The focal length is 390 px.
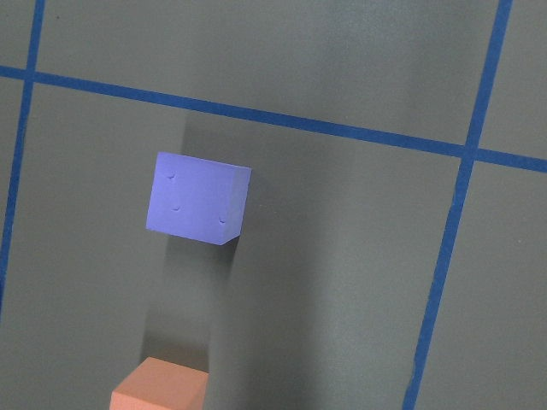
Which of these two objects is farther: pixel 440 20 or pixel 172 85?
pixel 172 85

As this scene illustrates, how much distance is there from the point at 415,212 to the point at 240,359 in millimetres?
204

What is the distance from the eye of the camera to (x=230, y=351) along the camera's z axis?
1.187 ft

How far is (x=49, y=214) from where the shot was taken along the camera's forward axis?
14.98 inches

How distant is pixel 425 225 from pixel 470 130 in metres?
0.086

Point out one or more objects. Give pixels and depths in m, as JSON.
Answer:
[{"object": "purple block", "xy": [199, 200], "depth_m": 0.295}]

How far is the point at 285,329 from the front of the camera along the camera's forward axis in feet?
1.158

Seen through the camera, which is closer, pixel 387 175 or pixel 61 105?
pixel 387 175

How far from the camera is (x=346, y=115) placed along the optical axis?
1.095 feet

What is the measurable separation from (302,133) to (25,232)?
0.286m

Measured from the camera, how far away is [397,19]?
12.71 inches

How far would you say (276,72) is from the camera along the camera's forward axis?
340 mm

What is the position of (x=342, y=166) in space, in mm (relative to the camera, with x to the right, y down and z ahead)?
(59, -31, 337)

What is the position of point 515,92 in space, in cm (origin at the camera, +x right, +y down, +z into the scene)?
(19.3, -8.8, 31.3)

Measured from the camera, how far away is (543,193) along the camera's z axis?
31.5cm

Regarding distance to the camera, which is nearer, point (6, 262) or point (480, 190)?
point (480, 190)

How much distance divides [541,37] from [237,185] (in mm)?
266

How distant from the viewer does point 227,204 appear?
29.3cm
